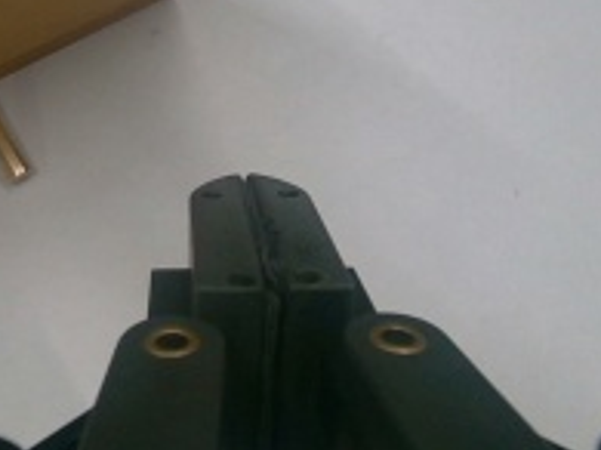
- Compare the spot at [291, 328] with the spot at [53, 146]: which one is closer to the camera?
- The spot at [291, 328].
- Depth estimate for the spot at [66, 189], please. (in cm)
- Approximately 19.2 centimeters.
- need distance the spot at [53, 146] to the spot at [328, 180]
(in cm)
- Approximately 8.5 centimeters.
